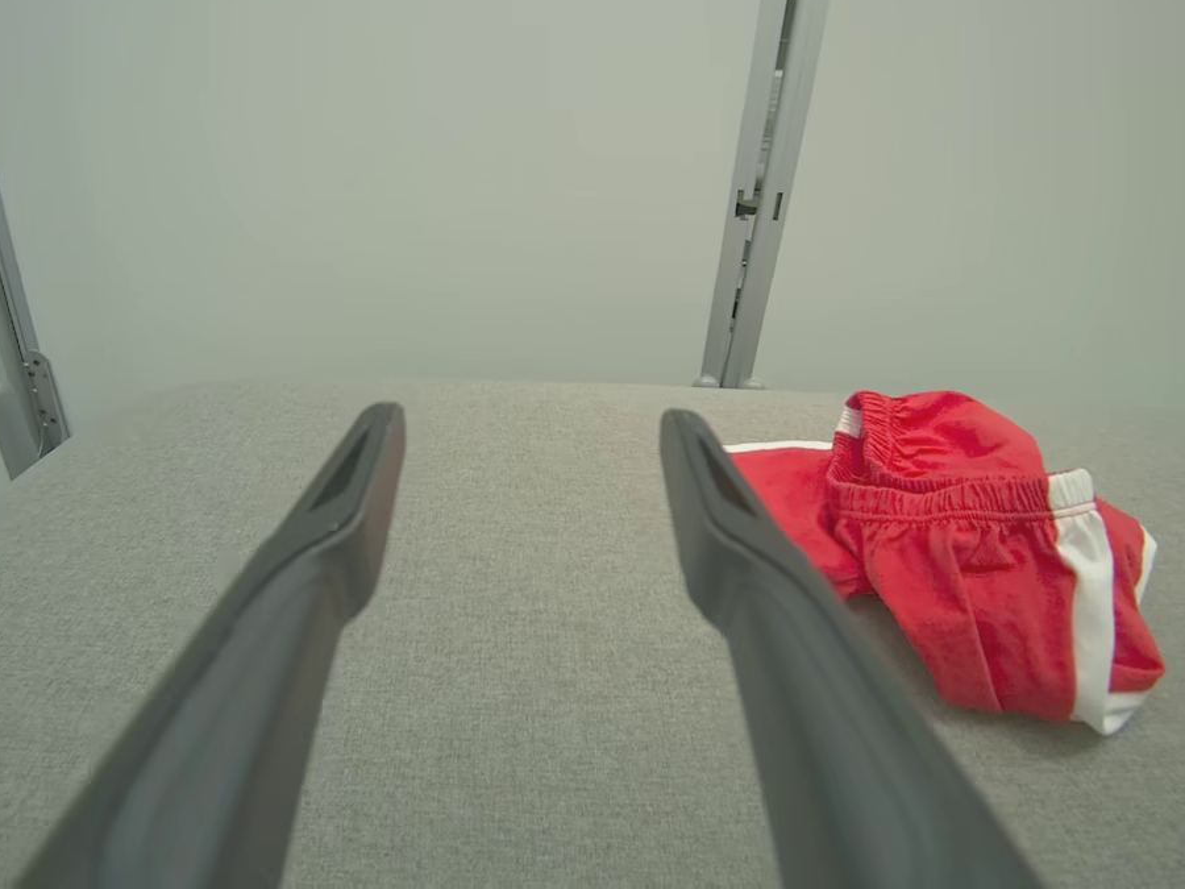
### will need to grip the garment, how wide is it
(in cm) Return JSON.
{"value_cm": 8.8}

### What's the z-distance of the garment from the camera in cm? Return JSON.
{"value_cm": 26.1}

